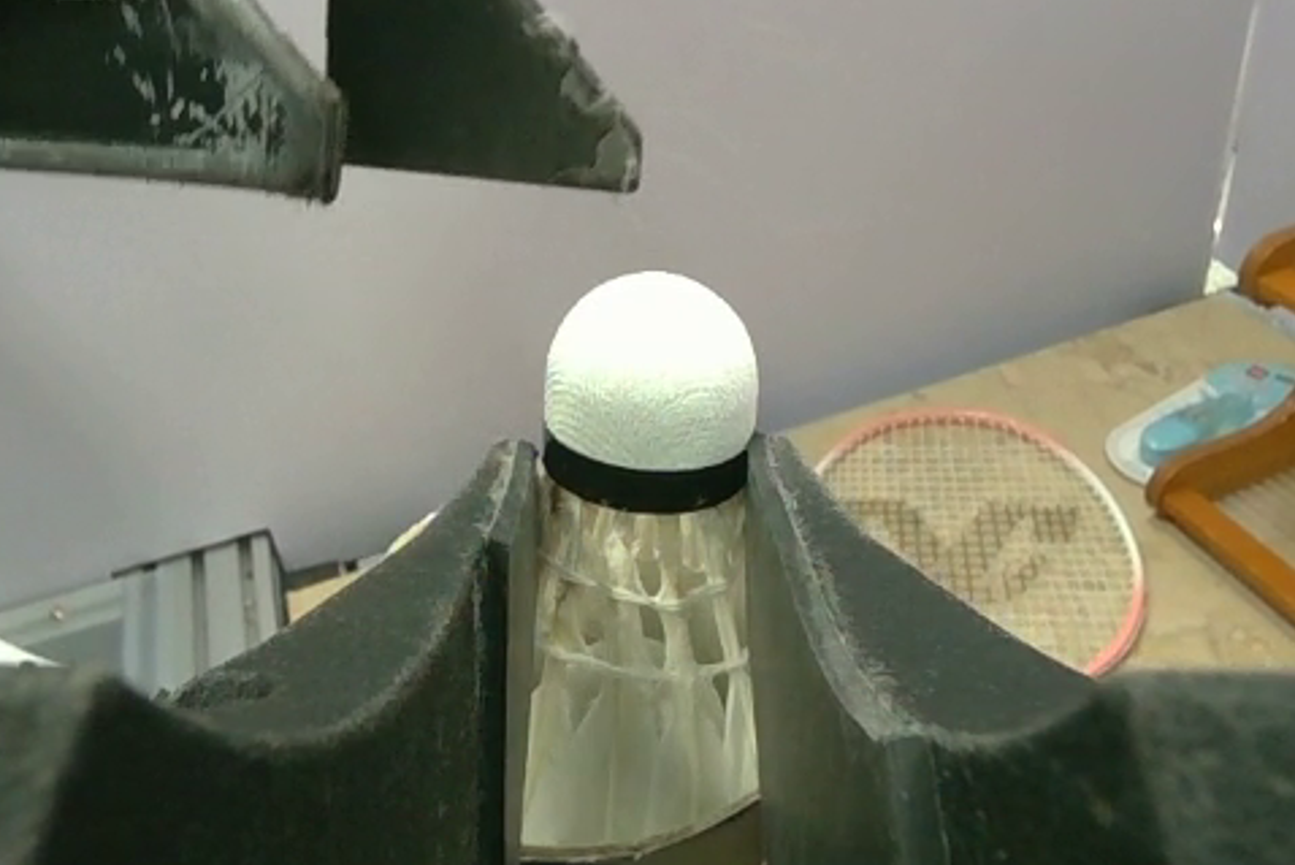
Question: width of the white cork at (654, 386)?
Answer: 2.4 cm.

Question: What distance separates the white feather shuttlecock at (638, 774) from the white cork at (654, 386)?
Answer: 4.9 cm.

Question: What's the z-distance of the white cork at (654, 386) from the camera?
Answer: 13.1 cm.

